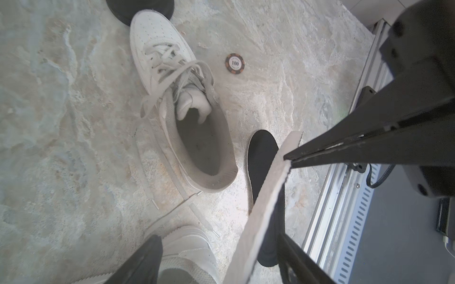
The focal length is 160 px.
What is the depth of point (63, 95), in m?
0.231
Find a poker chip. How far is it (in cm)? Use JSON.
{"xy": [234, 63], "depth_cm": 31.6}
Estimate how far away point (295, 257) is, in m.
0.072
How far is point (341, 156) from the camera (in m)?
0.104
